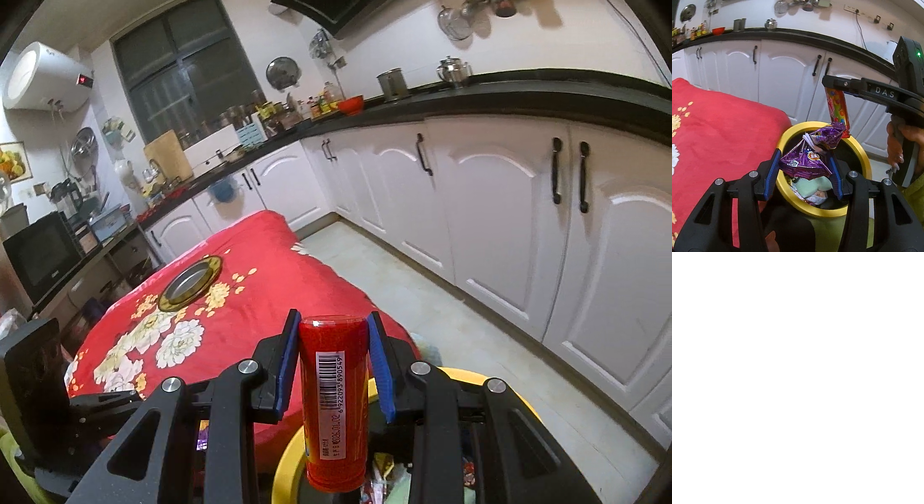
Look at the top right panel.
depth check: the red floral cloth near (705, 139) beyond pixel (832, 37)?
No.
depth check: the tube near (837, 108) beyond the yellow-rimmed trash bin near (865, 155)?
No.
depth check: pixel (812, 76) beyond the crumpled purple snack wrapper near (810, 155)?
Yes.
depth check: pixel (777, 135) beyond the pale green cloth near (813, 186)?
No.
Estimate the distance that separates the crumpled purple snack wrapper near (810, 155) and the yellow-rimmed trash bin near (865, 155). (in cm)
~29.2 centimeters
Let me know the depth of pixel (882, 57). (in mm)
683 millimeters, roughly.
